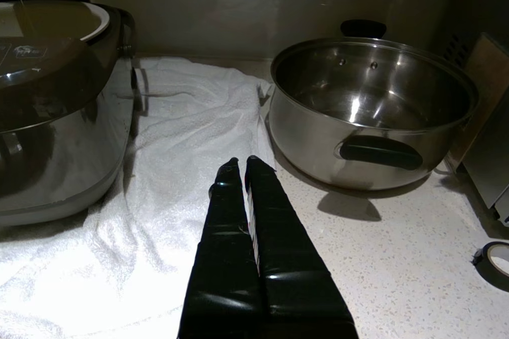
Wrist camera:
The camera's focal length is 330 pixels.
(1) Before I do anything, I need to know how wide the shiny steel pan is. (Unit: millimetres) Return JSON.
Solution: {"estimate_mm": 188}
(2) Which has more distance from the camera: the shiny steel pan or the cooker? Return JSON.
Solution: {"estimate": "shiny steel pan"}
